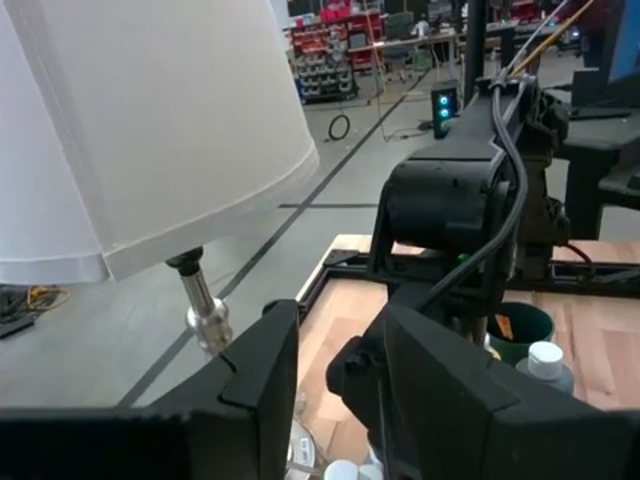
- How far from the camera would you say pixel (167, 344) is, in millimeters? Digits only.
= 2119
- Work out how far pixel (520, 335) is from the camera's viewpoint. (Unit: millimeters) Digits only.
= 545
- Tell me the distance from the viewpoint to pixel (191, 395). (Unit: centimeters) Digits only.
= 6.1
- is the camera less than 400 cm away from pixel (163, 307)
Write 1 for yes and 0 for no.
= 1
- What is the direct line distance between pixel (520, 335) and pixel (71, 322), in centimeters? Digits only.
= 258.2
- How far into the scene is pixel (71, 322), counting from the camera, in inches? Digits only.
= 96.4
